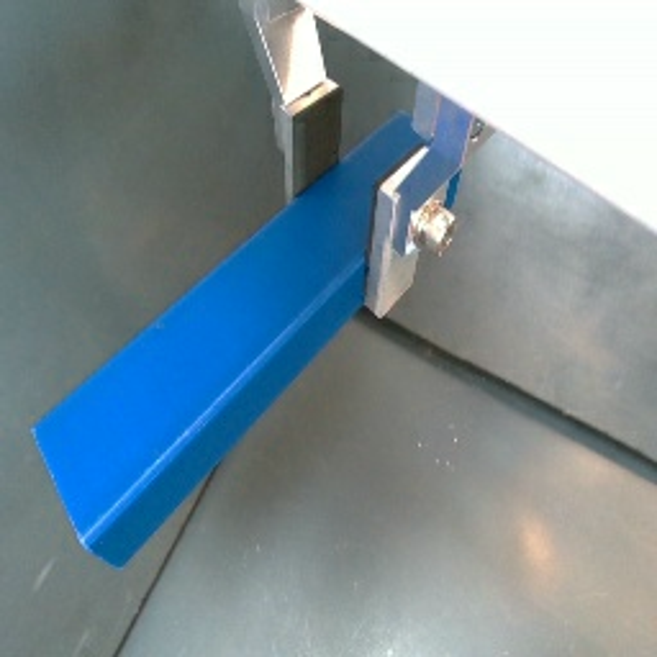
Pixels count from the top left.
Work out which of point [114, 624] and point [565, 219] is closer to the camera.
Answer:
Point [114, 624].
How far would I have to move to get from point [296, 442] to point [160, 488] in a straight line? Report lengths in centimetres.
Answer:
Around 15.6 cm.
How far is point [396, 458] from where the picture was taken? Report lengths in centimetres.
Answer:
Around 26.0 cm.
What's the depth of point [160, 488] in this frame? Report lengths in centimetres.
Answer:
Around 11.3 cm.
